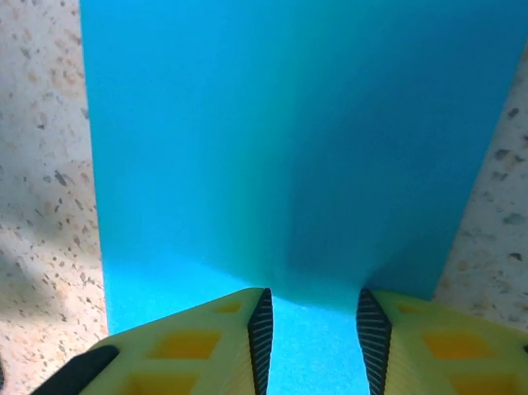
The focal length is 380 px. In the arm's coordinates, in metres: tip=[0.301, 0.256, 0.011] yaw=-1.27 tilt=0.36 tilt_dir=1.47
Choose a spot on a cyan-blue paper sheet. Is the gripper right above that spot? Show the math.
Cyan-blue paper sheet: at (297, 88)
Going straight down, the gripper lands at: (322, 298)
Offset right in the picture ≈ -0.005 m
Offset up in the picture ≈ 0.052 m
Picture right, in the arm's axes = (cos(yaw), sin(yaw)) = (cos(-1.27), sin(-1.27)) = (0.296, -0.955)
Picture up, in the arm's axes = (-sin(yaw), cos(yaw)) = (0.955, 0.296)
Move = offset right · picture right + offset up · picture up = -0.005 · (0.296, -0.955) + 0.052 · (0.955, 0.296) = (0.048, 0.020) m
Goal = tip + move = (0.301, 0.256) + (0.048, 0.020) = (0.349, 0.276) m
Length of the move = √(0.048² + 0.020²) = 0.052 m
Lined up (within 0.02 m)? 0.052 ≥ 0.02, so no
